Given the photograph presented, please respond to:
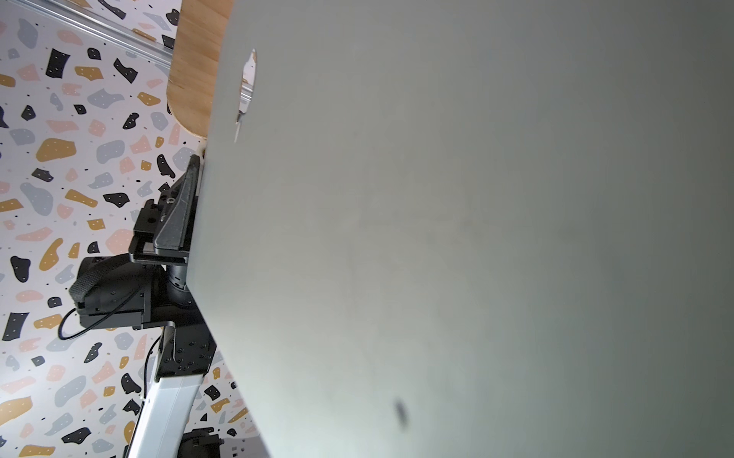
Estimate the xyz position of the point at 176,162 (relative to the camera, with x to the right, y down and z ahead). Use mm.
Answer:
(-470, -153, 651)

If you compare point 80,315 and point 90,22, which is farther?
point 90,22

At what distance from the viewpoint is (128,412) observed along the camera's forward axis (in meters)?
0.620

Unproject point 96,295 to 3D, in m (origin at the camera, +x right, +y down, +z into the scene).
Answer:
(-0.268, 0.064, 0.259)

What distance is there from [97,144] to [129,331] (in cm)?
41.0

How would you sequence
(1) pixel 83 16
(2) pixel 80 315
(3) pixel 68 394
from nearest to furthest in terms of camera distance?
(2) pixel 80 315, (1) pixel 83 16, (3) pixel 68 394

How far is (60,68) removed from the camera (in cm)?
52.1

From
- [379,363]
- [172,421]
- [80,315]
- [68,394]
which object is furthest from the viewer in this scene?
[68,394]

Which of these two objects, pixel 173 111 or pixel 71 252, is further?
pixel 71 252

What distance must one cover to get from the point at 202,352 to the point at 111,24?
662 millimetres

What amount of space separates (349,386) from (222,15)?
0.357m

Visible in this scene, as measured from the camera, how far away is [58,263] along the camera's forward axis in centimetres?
54.7

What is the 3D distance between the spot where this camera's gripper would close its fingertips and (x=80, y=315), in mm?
327

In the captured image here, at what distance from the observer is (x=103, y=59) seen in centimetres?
55.5

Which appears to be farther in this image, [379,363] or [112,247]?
[112,247]

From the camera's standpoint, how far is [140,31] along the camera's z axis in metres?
0.552

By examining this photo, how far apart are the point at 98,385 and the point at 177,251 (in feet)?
2.150

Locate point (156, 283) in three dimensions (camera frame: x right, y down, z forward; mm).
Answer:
(-232, 59, 289)

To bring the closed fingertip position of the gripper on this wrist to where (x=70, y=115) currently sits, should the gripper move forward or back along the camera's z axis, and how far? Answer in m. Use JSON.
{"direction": "forward", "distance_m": 0.442}

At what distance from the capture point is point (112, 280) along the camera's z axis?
0.863ft

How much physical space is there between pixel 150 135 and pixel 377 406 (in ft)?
2.599

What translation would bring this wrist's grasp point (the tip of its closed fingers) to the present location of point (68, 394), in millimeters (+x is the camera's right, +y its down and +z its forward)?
(-644, 291, 467)

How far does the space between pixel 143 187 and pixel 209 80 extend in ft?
1.646

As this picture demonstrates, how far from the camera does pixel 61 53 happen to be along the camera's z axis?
1.703 ft

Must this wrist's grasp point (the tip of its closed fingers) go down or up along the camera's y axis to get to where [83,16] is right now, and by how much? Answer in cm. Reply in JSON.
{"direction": "up", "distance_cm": 44.6}

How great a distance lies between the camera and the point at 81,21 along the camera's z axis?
0.512 meters

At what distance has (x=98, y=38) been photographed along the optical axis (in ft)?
1.787
